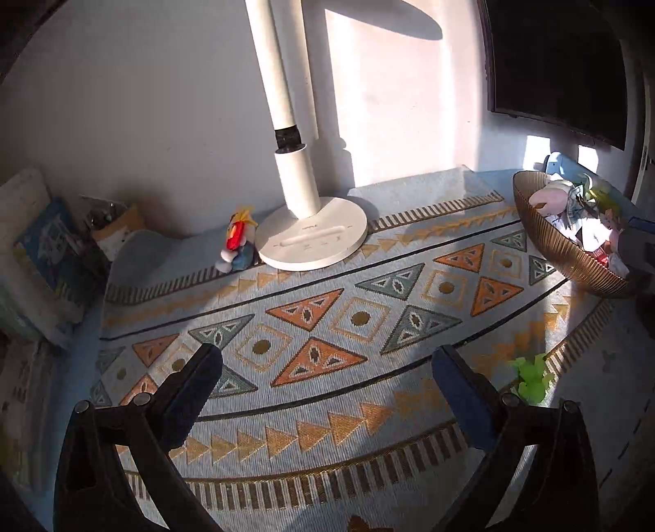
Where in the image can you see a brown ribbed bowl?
(545, 242)

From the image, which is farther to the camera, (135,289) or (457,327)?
(135,289)

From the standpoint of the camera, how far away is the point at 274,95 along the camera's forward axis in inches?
9.60

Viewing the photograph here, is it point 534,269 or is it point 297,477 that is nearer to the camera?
point 297,477

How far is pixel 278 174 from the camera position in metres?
0.384

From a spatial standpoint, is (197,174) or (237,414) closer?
(237,414)

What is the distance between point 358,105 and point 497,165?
1.197ft

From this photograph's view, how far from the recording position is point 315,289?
279 mm

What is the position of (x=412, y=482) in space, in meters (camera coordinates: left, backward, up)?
(-0.063, -0.127, -0.150)

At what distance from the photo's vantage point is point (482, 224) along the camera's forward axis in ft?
1.038

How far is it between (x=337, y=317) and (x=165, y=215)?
1.152 ft

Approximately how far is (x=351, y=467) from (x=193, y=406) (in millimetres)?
135

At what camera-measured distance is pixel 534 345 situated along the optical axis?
176 millimetres

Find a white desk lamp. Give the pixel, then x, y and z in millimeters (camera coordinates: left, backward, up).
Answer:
(315, 242), at (11, -313, 40)

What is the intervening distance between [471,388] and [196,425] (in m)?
0.223

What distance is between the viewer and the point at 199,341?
24.9 centimetres

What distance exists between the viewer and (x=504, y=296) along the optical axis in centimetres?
22.5

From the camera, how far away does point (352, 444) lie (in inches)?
6.22

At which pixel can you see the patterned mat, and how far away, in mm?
[328,418], 177 mm

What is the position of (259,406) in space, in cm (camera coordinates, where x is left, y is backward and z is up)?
(5.6, -19.1, -11.4)

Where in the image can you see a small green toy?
[532,381]

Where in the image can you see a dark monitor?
[561,61]
